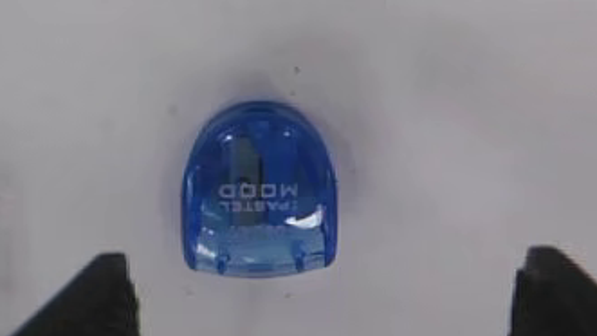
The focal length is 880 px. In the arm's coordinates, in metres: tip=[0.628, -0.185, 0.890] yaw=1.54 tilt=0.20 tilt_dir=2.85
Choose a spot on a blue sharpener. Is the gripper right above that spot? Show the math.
Blue sharpener: pixel (261, 192)
Spot straight below the gripper: (295, 112)
Offset right in the image ≈ -0.008 m
Offset up in the image ≈ -0.017 m
Image right, in the arm's axes = (cos(yaw), sin(yaw)) = (cos(1.54), sin(1.54)) = (0.031, 1.000)
Image up, in the arm's axes = (-sin(yaw), cos(yaw)) = (-1.000, 0.031)
Move = offset right × image right + offset up × image up = -0.008 × (0.031, 1.000) + (-0.017) × (-1.000, 0.031) = (0.017, -0.009) m
New position = tip + move = (0.628, -0.185) + (0.017, -0.009) = (0.645, -0.194) m
Distance to move = √(0.017² + (-0.009)²) = 0.019 m
Lined up (within 0.02 m)? 0.019 < 0.02, so yes
